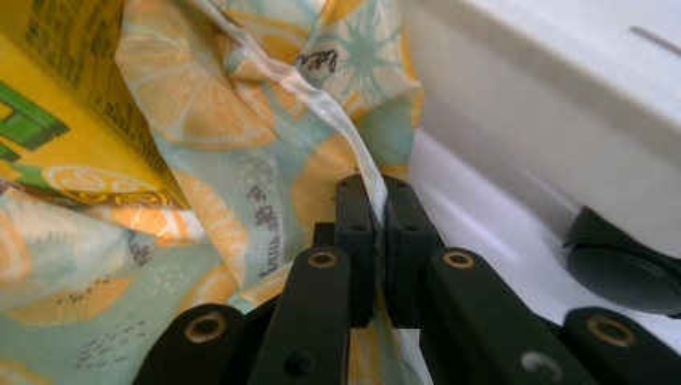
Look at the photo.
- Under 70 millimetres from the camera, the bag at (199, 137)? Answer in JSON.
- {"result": false}
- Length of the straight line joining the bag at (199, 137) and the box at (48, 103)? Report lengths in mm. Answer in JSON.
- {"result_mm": 33}
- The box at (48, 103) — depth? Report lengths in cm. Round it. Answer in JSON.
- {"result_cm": 7}
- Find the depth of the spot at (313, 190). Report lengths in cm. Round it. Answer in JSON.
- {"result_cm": 10}
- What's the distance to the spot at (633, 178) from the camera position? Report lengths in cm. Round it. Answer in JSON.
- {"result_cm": 7}
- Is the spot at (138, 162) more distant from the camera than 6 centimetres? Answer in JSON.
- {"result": true}
